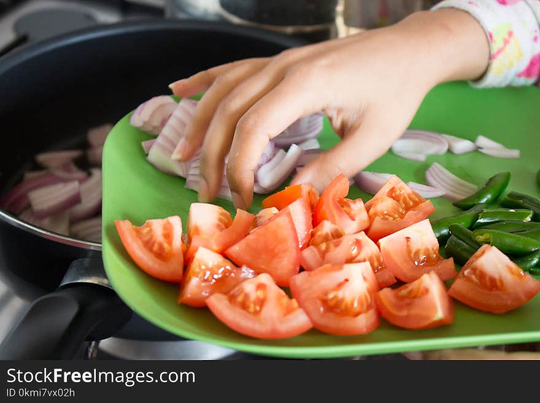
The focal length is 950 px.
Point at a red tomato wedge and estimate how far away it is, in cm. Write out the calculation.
Pixel: (260, 310)
Opposite edges: (207, 299), (310, 322)
Span in pixels = sqrt((310 - 207)^2 + (322 - 299)^2) = 106 px
True span ≈ 4.9 cm
Depth = focal length * true span / span in pixels = 950 * 4.9 / 106 = 43.9 cm
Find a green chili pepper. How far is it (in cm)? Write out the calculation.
Pixel: (502, 216)
Opposite edges: (476, 220), (532, 213)
Span in pixels = sqrt((532 - 476)^2 + (220 - 213)^2) = 56 px
True span ≈ 3.1 cm
Depth = focal length * true span / span in pixels = 950 * 3.1 / 56 = 52.6 cm
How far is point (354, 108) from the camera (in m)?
0.540
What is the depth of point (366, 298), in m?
0.457
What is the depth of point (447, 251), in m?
0.509
